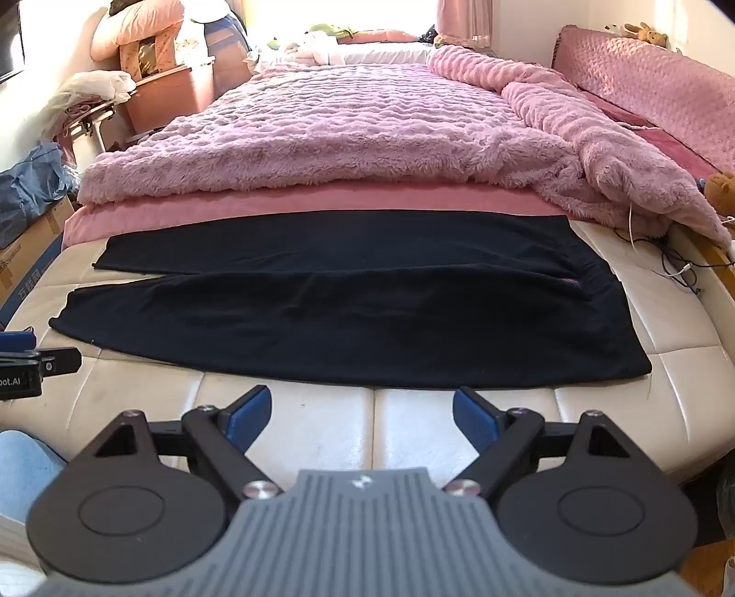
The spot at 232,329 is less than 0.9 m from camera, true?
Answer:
yes
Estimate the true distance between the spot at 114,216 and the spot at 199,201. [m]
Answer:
That's roughly 0.258 m.
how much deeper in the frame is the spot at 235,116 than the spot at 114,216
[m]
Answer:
Depth difference is 0.337 m.
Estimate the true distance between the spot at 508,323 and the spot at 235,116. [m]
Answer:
Looks like 1.099 m.
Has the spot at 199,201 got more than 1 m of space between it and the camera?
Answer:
no
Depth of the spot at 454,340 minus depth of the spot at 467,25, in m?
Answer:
About -1.208 m.
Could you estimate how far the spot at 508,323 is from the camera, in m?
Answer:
It's about 0.383 m away.
